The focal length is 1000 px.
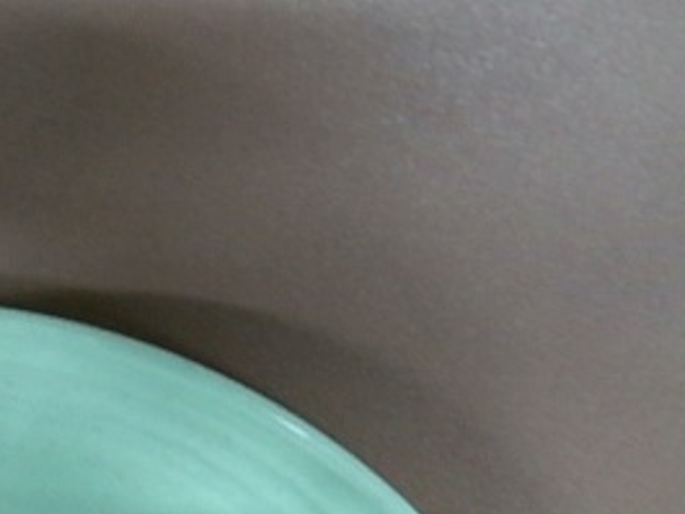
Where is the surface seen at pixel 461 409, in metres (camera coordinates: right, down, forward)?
(0.019, 0.025, 0.165)

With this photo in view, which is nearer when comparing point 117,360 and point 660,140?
point 117,360

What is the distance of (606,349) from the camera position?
0.542 ft

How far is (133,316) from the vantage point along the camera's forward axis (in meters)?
0.156

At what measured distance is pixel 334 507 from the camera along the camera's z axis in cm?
15.3

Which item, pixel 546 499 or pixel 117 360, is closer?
pixel 117 360

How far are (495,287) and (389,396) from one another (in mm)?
24

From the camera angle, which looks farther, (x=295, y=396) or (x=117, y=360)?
(x=295, y=396)

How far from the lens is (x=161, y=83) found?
0.489 feet

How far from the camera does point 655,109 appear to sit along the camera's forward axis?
0.158 m

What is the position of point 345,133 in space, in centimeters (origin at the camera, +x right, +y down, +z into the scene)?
(0.0, -1.9, 15.3)

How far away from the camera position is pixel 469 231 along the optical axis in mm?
159

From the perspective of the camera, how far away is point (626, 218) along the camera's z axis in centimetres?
16.1

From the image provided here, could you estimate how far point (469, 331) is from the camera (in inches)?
6.39

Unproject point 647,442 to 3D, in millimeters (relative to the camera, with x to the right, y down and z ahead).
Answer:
(49, 30, 170)

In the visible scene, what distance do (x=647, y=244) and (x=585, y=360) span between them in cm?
2.0

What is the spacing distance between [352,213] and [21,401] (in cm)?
5.9

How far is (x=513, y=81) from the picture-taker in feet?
0.507

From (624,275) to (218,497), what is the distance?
7.2 cm

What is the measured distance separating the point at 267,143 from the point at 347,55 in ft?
0.057

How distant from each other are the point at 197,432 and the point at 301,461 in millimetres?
18
